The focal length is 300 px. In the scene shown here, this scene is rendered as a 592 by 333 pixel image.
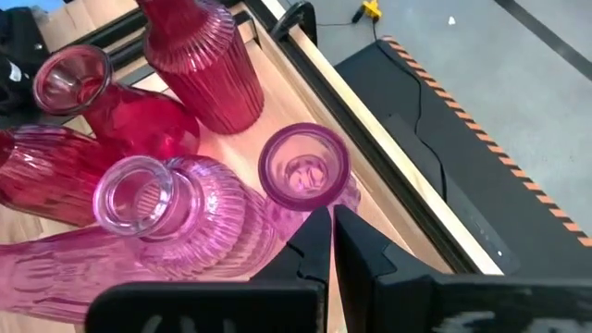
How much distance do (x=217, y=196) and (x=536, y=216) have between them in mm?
1389

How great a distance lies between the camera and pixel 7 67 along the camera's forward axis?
0.407 metres

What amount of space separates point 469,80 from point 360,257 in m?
1.533

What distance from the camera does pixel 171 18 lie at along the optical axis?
0.156 metres

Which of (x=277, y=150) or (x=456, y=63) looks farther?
(x=456, y=63)

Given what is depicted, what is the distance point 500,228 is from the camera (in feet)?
3.709

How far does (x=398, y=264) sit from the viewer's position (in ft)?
0.208

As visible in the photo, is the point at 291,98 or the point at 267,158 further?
the point at 291,98

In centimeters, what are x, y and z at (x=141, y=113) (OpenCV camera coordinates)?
(-10.5, -3.5, 19.5)

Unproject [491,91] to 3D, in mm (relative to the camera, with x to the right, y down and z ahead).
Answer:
(843, -337, 1318)

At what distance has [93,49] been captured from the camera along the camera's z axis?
0.528 feet

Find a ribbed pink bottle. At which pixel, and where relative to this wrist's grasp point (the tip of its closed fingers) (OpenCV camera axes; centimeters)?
(139,193), offset (-7.2, -0.8, 0.4)

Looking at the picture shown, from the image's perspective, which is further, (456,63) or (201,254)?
(456,63)

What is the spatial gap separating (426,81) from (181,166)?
142.0 centimetres

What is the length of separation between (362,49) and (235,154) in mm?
1360

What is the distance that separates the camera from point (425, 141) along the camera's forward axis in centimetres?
125.9

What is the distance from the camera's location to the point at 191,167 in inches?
5.44

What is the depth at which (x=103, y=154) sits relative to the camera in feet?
0.697
